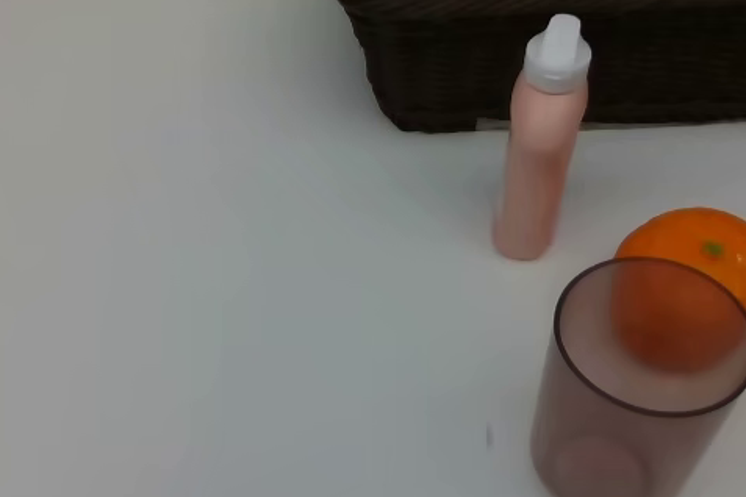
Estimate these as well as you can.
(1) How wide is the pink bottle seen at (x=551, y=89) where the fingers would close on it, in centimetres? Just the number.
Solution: 2.9
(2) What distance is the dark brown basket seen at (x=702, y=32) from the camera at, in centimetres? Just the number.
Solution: 47.6
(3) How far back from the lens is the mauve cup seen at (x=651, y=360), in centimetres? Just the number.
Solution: 37.9
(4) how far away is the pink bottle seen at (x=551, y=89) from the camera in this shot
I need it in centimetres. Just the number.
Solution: 41.2
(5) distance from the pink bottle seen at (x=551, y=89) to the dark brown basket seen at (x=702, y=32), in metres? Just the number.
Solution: 0.117
